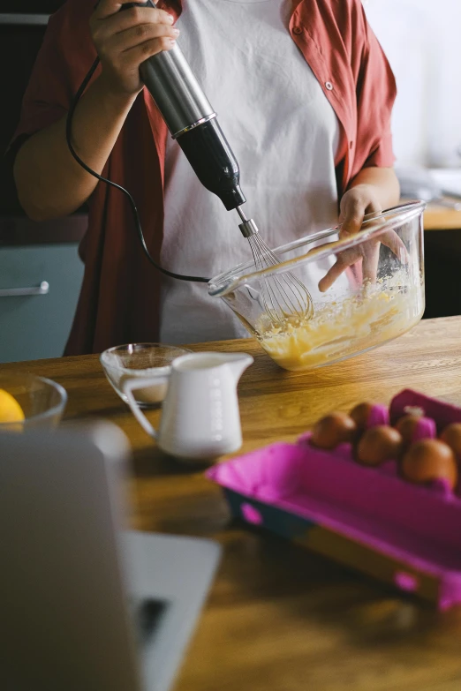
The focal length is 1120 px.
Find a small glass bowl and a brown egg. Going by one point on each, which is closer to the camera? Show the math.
Small glass bowl: pixel (140, 369), depth ≈ 117.7 cm
Brown egg: pixel (430, 462), depth ≈ 86.3 cm
Depths: 86.3 < 117.7
Answer: brown egg
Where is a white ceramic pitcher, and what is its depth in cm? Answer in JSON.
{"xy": [197, 406], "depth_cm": 96.0}
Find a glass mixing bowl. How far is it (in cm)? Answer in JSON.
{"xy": [341, 300], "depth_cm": 118.5}
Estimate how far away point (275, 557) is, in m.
0.869
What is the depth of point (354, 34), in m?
1.498
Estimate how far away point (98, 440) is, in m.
0.687
